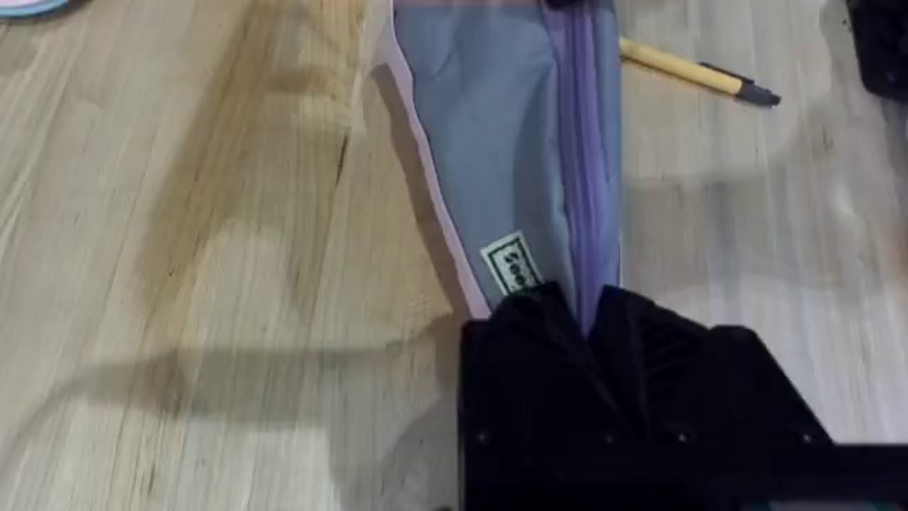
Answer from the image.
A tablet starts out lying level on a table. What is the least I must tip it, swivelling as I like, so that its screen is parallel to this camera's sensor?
22°
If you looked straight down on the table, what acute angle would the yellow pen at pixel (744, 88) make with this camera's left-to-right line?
11°
